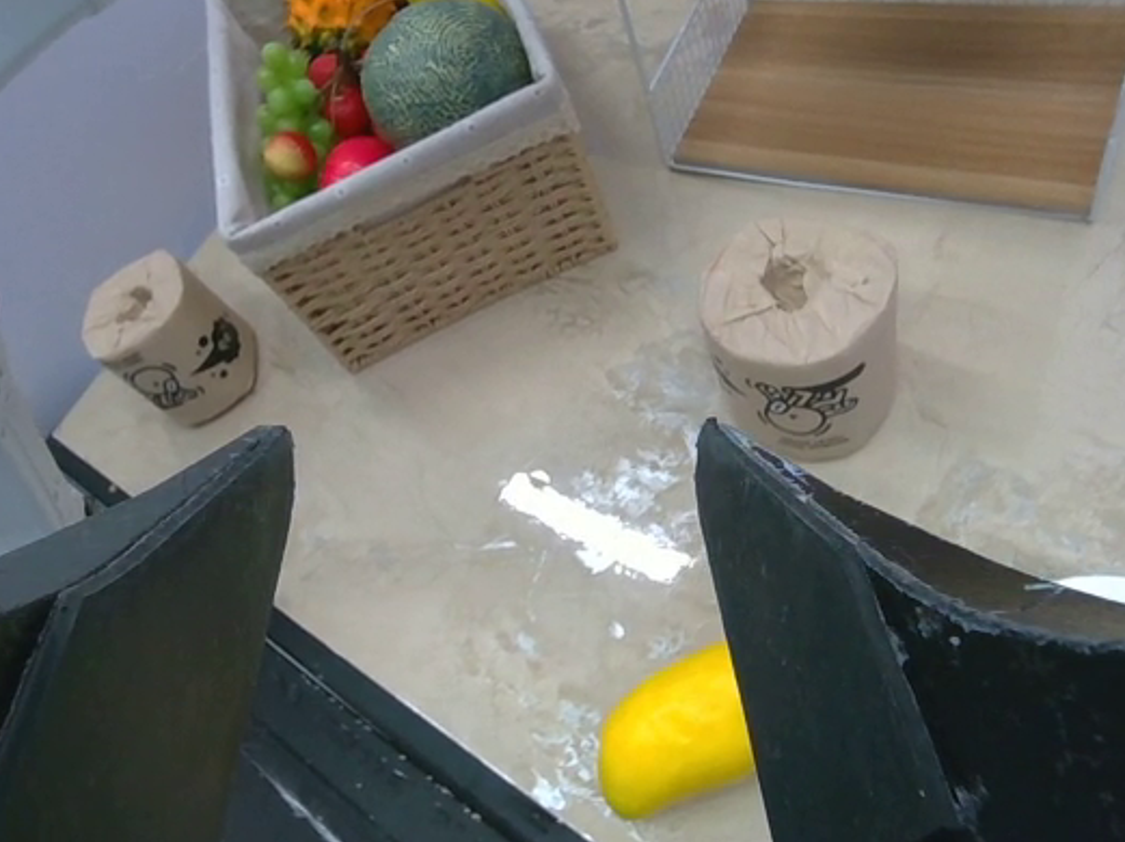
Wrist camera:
Quick check: width of the tan printed roll at (158, 327)? Give it in mm. Return JSON.
Answer:
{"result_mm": 98}
What is the longest dimension of the tan printed roll at (158, 327)? Give it in mm. Return JSON.
Answer:
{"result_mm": 147}
Straight-line distance, the wicker fruit basket at (484, 208) to the tan printed roll at (158, 327)? Give it in mm. Return JSON.
Answer:
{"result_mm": 272}
